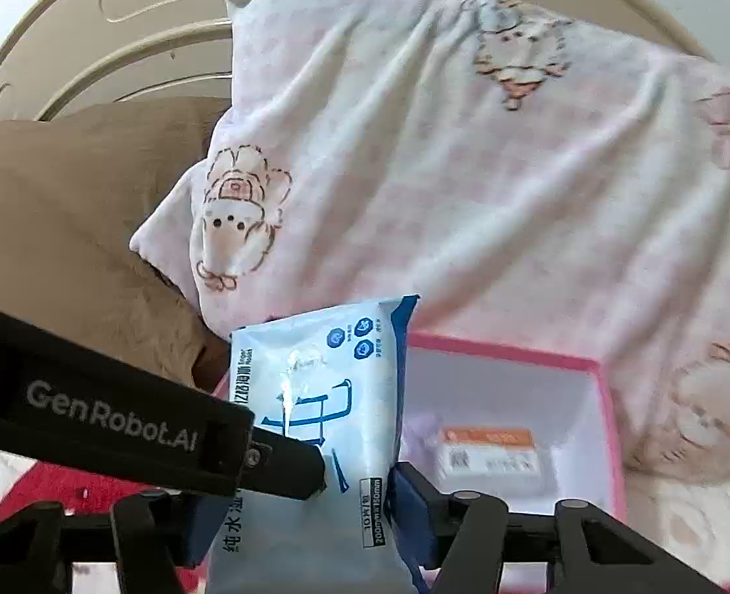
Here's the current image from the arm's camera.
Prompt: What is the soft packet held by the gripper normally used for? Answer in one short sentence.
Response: It holds wet wipes, which are used for cleaning hands or surfaces.

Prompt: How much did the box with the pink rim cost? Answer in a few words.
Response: Can't tell from the photo.

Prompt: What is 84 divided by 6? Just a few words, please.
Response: It's 14.

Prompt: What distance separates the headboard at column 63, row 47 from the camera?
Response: 23.6 inches

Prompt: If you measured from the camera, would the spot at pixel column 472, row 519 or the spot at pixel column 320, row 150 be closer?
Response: the spot at pixel column 472, row 519

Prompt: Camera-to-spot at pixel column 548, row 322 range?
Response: 15.9 inches

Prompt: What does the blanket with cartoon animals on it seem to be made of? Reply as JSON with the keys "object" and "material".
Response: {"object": "blanket with cartoon animals", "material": "soft plush fabric"}

